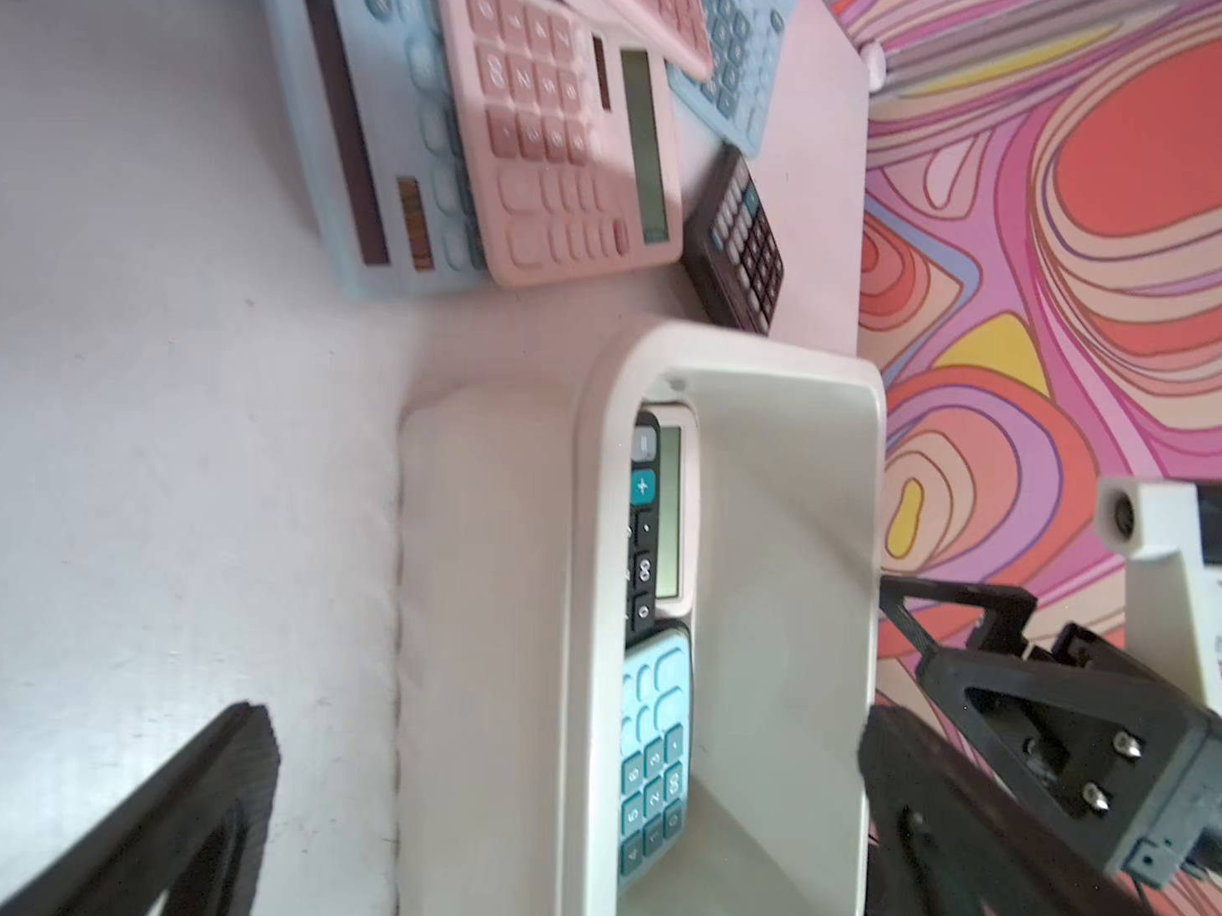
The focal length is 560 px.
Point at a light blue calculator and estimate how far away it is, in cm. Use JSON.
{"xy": [653, 797], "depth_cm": 31.0}
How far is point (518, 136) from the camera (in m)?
0.247
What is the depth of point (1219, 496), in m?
0.233
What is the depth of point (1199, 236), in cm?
52.1
